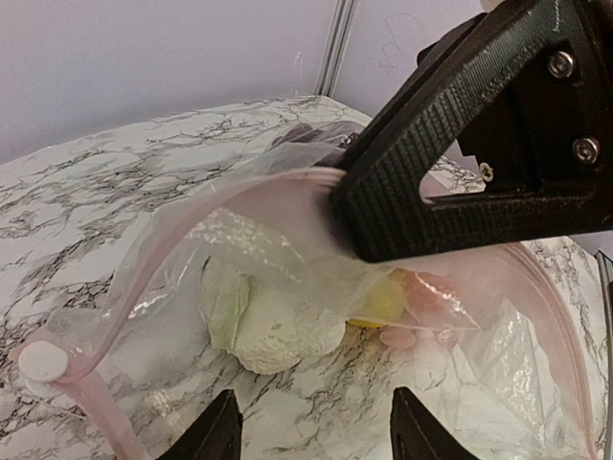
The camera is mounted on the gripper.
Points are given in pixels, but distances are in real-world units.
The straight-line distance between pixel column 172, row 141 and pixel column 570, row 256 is 0.640 metres.
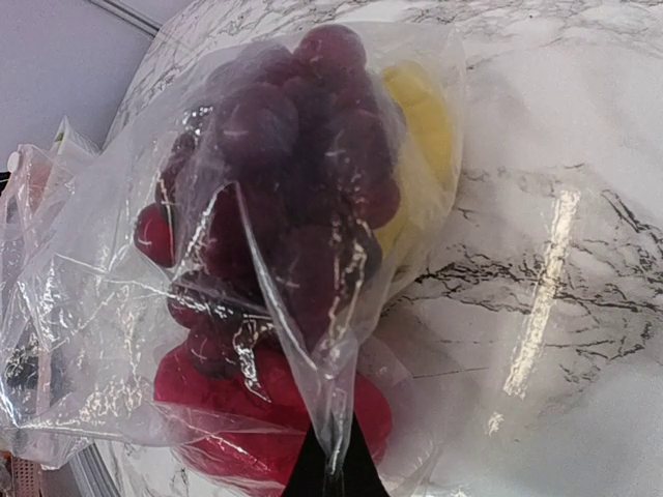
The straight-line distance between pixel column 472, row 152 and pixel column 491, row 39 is 0.068 metres.
